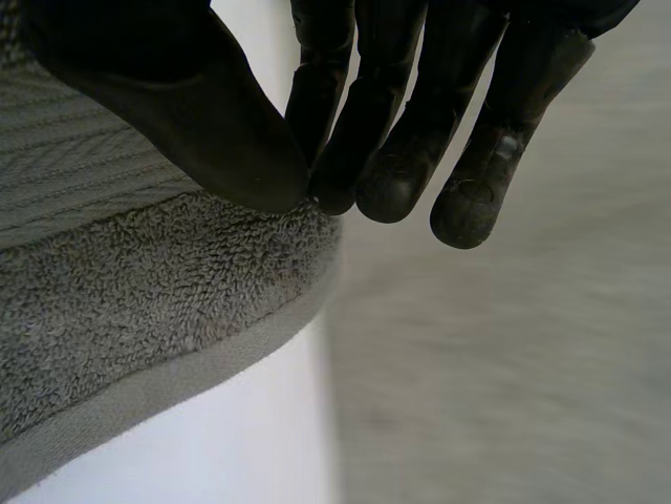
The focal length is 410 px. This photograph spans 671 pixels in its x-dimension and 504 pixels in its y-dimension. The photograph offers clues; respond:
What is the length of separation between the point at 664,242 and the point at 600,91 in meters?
0.20

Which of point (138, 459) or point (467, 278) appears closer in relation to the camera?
point (138, 459)

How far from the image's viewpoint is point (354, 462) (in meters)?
0.52

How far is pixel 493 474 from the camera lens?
0.46m

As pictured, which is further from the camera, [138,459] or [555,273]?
[555,273]

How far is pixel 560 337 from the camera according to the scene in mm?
464

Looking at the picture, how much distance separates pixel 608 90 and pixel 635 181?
123 mm

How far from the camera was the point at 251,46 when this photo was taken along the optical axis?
2.112ft

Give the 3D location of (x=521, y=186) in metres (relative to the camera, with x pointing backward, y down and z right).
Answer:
(-0.521, -0.079, 0.240)

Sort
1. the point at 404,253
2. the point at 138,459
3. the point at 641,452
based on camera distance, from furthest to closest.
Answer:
the point at 404,253, the point at 641,452, the point at 138,459

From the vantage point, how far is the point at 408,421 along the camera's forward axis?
510 millimetres

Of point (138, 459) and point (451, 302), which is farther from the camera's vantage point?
point (451, 302)

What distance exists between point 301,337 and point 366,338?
0.288ft

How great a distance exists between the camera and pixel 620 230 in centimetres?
46.4

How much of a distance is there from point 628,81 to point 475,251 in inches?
10.82

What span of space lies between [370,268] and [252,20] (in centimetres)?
44.6

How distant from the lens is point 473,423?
0.48m

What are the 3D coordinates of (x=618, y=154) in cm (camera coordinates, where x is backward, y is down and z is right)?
(-48.4, -11.1, 33.9)

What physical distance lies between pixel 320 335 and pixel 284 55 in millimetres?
500

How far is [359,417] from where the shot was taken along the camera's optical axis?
53.6 cm

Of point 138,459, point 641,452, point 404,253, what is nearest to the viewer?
point 138,459

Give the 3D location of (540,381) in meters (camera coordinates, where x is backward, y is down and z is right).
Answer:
(-0.461, 0.150, 0.235)

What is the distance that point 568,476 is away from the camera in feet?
1.41
